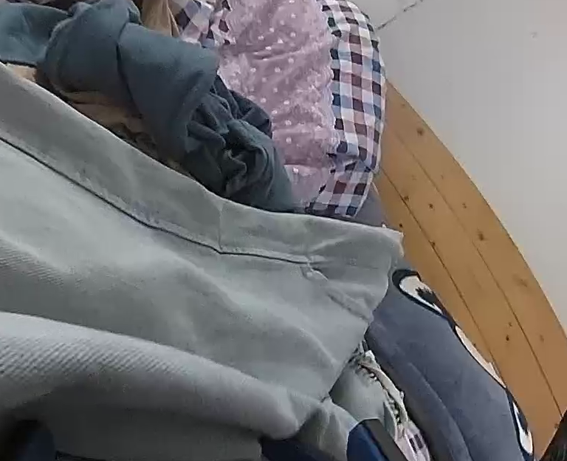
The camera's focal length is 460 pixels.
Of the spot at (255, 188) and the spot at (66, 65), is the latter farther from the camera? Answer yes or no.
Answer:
no
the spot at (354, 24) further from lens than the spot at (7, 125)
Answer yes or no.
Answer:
yes
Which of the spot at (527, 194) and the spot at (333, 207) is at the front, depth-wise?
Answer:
spot at (333, 207)
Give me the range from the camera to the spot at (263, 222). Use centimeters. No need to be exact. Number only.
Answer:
34
